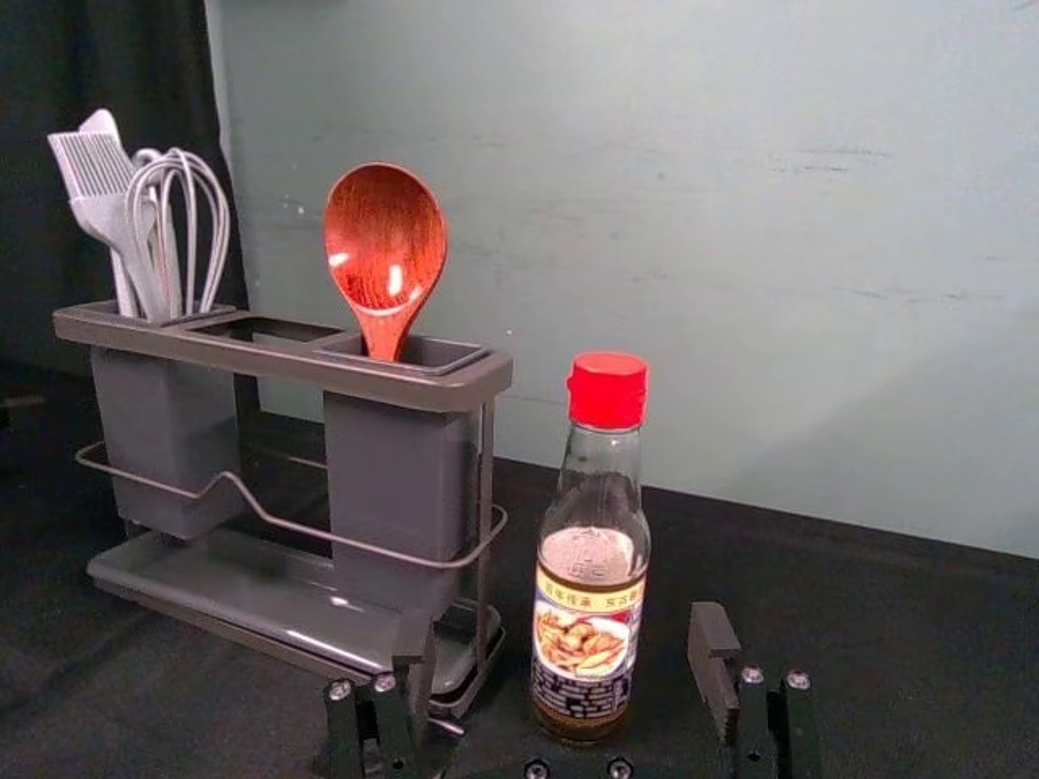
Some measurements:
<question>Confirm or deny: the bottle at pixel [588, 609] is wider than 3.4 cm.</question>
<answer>Yep.</answer>
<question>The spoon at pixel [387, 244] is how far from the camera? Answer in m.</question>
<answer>0.299 m.</answer>
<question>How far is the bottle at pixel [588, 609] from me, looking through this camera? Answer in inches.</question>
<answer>9.9 in.</answer>
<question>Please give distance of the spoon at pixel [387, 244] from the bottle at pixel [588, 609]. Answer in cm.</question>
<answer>18.5 cm.</answer>
